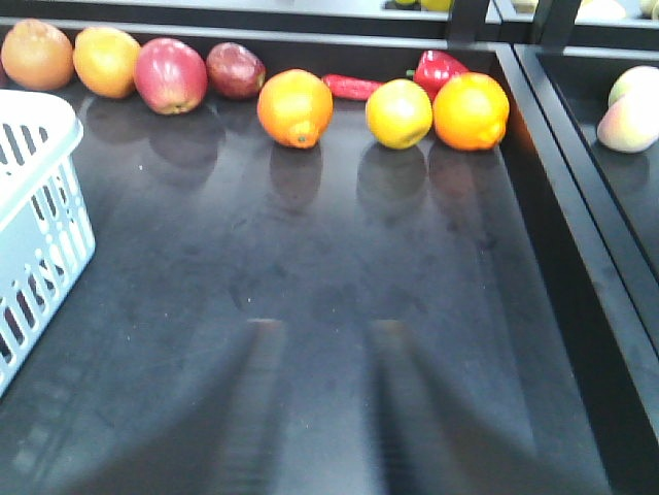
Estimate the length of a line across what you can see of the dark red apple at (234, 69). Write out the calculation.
Actual span ≈ 7.3 cm
Endpoints: (219, 93), (248, 49)
Span in the image = √((248 - 219)² + (93 - 49)²) = 53 px
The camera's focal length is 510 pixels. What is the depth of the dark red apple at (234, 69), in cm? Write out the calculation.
Distance = focal length × actual span / span in the image = 510 × 7.3 / 53 = 70.2 cm
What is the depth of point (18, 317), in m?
0.390
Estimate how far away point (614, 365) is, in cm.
37.3
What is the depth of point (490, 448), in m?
0.108
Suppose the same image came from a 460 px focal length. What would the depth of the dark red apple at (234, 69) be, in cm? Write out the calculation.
Distance = focal length × actual span / span in the image = 460 × 7.3 / 53 = 63.4 cm
